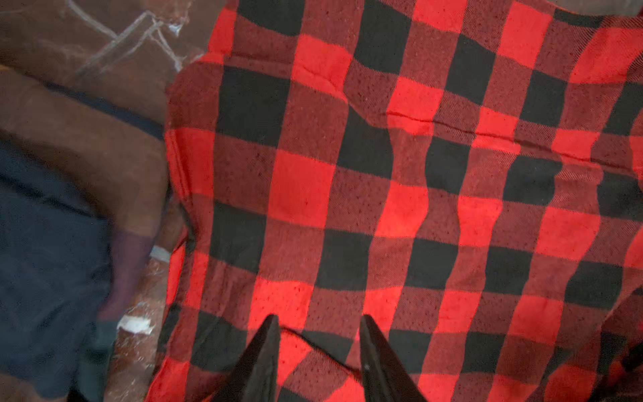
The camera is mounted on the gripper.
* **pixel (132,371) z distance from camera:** 164 millimeters
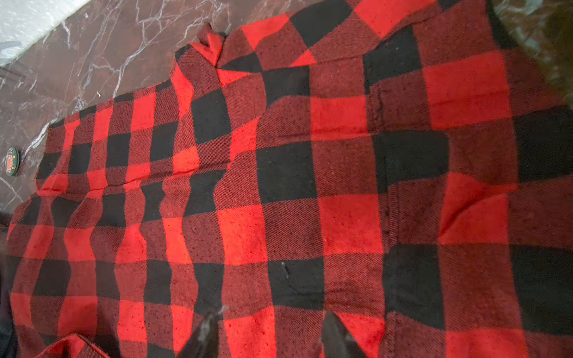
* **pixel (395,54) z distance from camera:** 166 millimeters
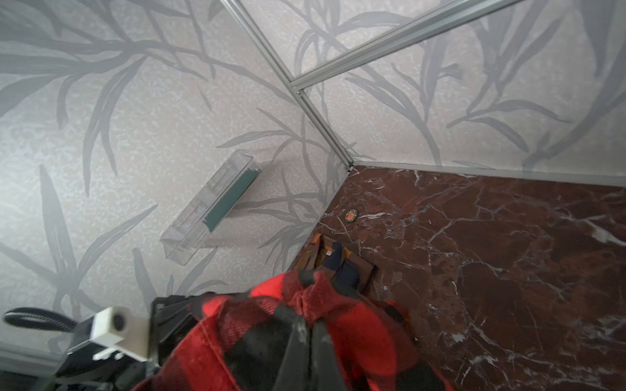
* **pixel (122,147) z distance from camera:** 589 millimeters
